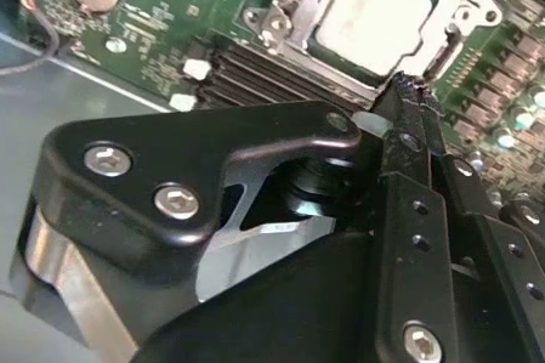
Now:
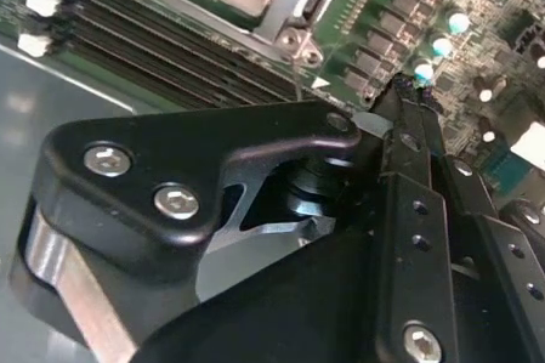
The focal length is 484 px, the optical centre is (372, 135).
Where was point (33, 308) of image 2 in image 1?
on the gripper
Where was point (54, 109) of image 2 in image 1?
hidden
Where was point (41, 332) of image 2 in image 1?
hidden
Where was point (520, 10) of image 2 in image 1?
out of view
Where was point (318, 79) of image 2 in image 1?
hidden
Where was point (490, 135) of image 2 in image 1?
out of view
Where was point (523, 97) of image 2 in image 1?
out of view
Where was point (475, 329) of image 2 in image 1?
on the gripper
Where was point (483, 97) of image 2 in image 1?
out of view
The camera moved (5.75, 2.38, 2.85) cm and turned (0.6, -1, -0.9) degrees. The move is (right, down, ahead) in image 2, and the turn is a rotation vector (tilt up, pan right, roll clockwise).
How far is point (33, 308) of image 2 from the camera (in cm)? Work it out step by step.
Same point in image 1: it moves with the camera, so can't triangulate
Depth: about 7.8 cm
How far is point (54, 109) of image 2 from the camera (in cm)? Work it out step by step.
Same point in image 1: hidden, so can't triangulate
Depth: about 20.5 cm
